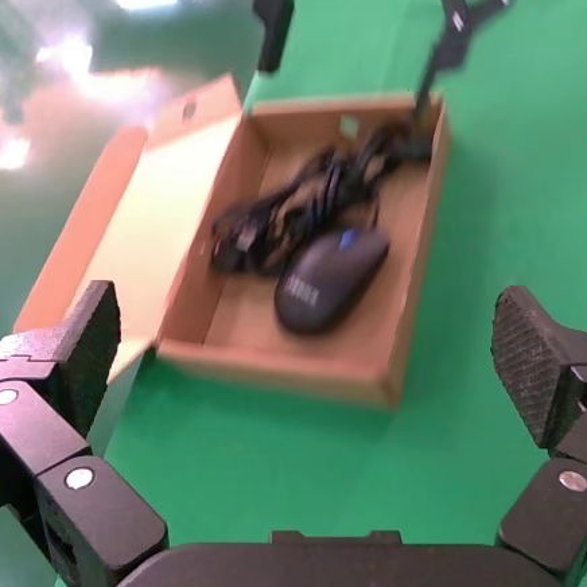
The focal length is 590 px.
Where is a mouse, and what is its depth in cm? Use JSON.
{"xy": [326, 278], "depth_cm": 44.6}
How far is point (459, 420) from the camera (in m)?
0.385
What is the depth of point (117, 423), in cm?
49.5
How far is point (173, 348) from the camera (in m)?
0.455
